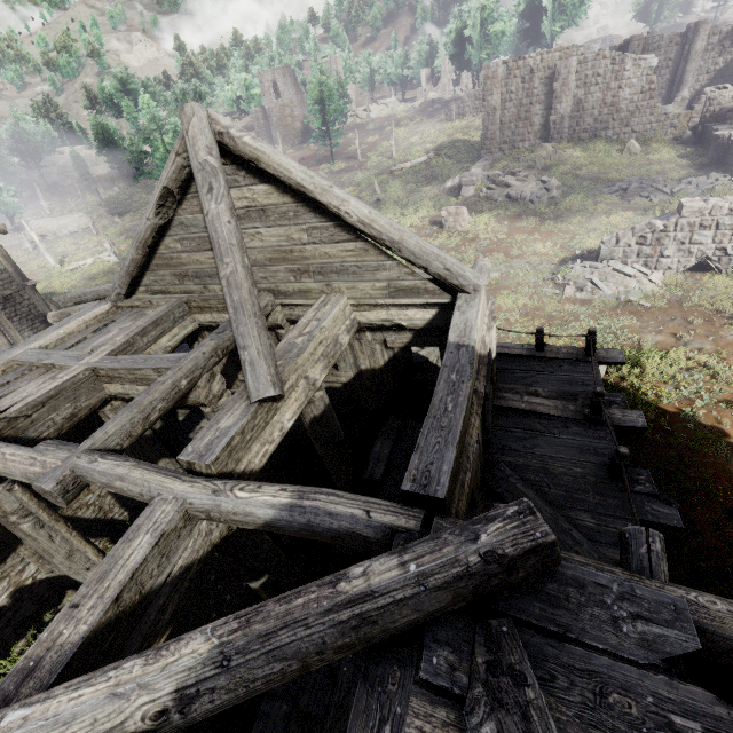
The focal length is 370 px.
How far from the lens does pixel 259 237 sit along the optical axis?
6.84 metres

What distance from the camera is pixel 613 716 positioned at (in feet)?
6.66

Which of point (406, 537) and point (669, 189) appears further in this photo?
point (669, 189)

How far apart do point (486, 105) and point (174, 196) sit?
1220 inches

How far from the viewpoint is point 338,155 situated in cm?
5244

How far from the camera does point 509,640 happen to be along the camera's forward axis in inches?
89.0

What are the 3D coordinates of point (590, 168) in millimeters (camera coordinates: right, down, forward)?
(14367, -12676, 23516)

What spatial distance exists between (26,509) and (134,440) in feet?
8.67

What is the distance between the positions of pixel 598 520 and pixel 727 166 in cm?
2681

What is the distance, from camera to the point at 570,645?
228 centimetres

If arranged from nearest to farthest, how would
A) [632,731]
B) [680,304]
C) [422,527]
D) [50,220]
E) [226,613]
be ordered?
[632,731] < [422,527] < [226,613] < [680,304] < [50,220]

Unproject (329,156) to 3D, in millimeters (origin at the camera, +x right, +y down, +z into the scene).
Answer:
(-5427, -30643, 53438)

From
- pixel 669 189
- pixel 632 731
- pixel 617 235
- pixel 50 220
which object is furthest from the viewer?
pixel 50 220

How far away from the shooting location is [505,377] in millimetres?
9180

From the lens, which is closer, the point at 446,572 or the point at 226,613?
the point at 446,572

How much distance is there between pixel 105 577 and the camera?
3.06m

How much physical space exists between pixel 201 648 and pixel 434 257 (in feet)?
17.9

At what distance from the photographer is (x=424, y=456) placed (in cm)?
349

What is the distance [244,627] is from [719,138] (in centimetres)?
3275

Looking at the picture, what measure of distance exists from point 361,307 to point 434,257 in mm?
1794

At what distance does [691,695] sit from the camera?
2.10 m

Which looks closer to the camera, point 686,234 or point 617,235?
point 686,234

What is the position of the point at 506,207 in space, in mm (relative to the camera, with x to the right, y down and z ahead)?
(8045, -9096, 21016)
